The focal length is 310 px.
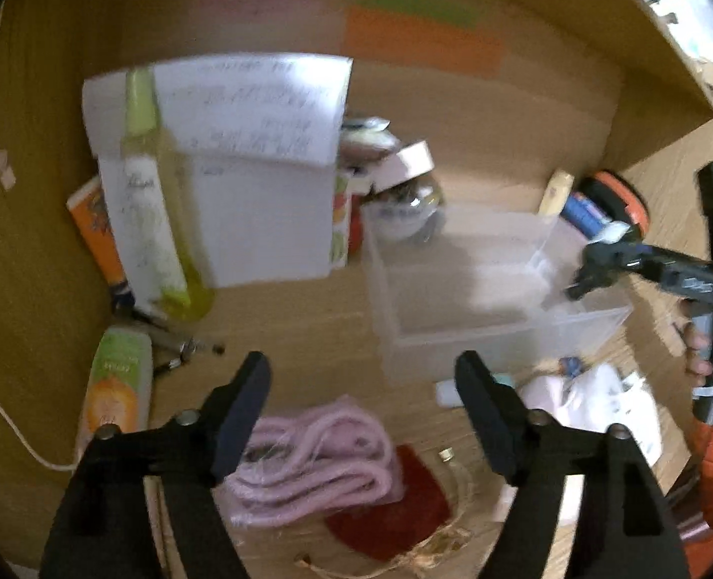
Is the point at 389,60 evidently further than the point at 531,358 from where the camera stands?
Yes

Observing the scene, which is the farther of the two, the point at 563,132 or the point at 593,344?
the point at 563,132

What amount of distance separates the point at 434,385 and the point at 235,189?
230 mm

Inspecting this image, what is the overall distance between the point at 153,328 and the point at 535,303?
1.319 ft

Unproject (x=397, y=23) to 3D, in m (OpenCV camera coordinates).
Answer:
(0.045, -0.299, 0.247)

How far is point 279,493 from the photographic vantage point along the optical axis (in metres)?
0.147

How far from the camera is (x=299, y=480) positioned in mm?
154

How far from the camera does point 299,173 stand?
0.235 m

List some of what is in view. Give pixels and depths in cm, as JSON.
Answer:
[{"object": "yellow-green bottle", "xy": [159, 203], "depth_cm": 17.7}, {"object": "box", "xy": [474, 302], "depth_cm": 31.2}, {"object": "red pouch", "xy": [404, 507], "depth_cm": 15.8}, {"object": "orange tube", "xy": [114, 392], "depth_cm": 16.5}, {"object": "white file holder", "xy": [244, 178], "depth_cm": 22.7}]

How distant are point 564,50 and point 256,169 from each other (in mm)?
478

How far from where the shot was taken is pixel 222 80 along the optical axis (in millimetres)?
144

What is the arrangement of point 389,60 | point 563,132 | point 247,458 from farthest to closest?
point 563,132 > point 389,60 > point 247,458

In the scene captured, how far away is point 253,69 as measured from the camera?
0.142 meters

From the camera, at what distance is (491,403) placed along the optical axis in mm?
78

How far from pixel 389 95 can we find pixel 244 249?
0.804ft

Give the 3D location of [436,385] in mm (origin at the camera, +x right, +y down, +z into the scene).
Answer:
(63, 77, 230)

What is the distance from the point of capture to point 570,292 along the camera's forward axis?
0.192m

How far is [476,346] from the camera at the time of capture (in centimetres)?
19.9
